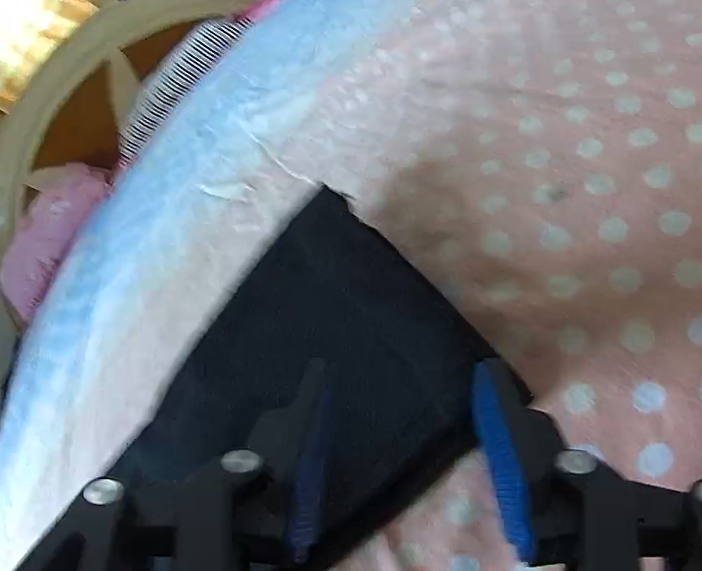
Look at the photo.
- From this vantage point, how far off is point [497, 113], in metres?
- about 0.193m
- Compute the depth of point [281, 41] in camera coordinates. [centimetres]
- about 76.2cm
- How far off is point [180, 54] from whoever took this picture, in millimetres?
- about 1391mm
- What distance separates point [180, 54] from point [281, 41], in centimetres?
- about 85.3cm
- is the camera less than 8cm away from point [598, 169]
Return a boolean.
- false
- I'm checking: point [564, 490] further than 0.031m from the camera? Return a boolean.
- true
